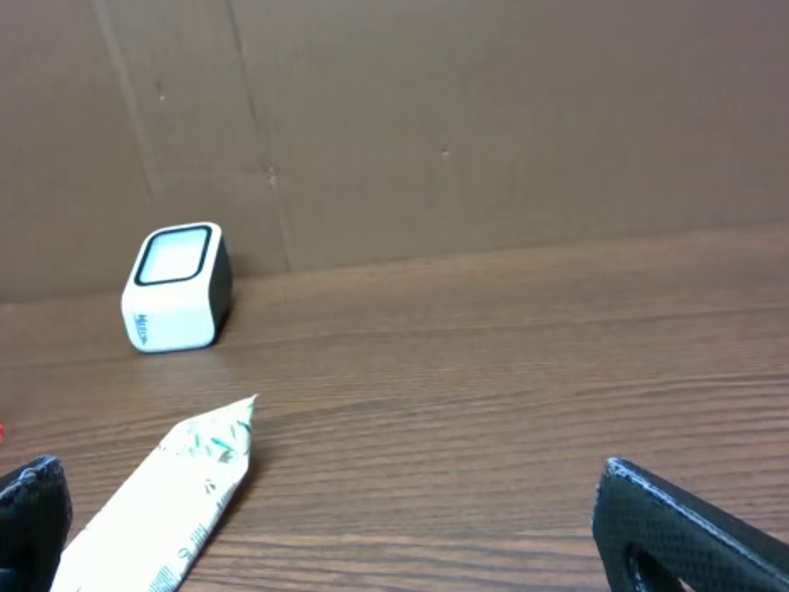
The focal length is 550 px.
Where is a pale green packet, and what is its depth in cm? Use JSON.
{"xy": [134, 550], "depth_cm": 28.0}
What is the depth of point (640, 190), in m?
0.553
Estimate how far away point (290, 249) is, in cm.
64.8
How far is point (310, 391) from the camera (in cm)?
43.1
